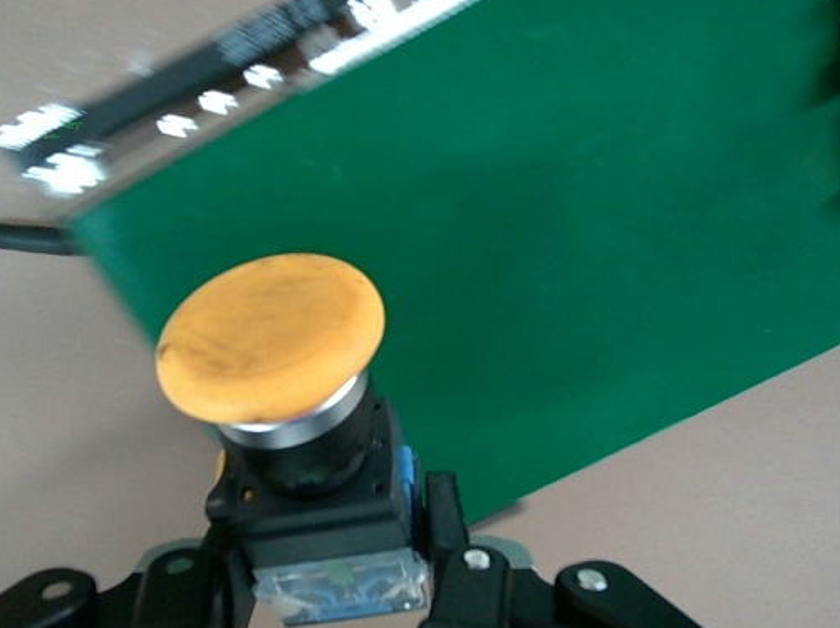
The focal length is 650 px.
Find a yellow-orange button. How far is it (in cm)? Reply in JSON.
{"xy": [279, 330], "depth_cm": 10.4}
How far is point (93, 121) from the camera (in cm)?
18.0
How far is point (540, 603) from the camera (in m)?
0.111
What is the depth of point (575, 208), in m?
0.189
